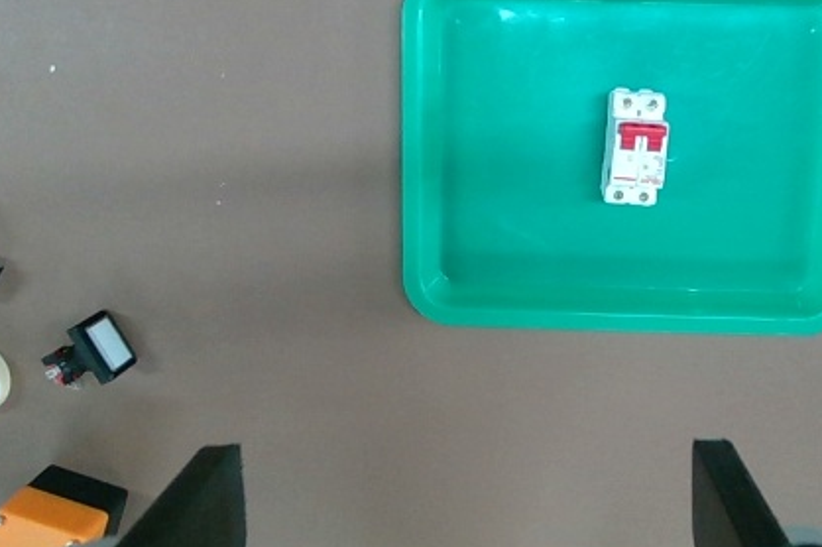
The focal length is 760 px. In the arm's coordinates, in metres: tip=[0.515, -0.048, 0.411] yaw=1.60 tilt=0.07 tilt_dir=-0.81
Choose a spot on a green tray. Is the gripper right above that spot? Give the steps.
Green tray: at (435, 254)
Where the gripper would land: (524, 170)
Gap right in the image ≈ -0.067 m
Gap up in the image ≈ -0.062 m
Image right, in the arm's axes = (cos(yaw), sin(yaw)) = (cos(1.60), sin(1.60)) = (-0.029, 1.000)
Image up, in the arm's axes = (-sin(yaw), cos(yaw)) = (-1.000, -0.029)
Move = gap right × image right + gap up × image up = -0.067 × (-0.029, 1.000) + (-0.062) × (-1.000, -0.029) = (0.064, -0.065) m
New position = tip + move = (0.515, -0.048) + (0.064, -0.065) = (0.579, -0.113) m
Length of the move = √(0.064² + (-0.065)²) = 0.091 m
Lined up (within 0.02 m)? 0.091 ≥ 0.02, so no
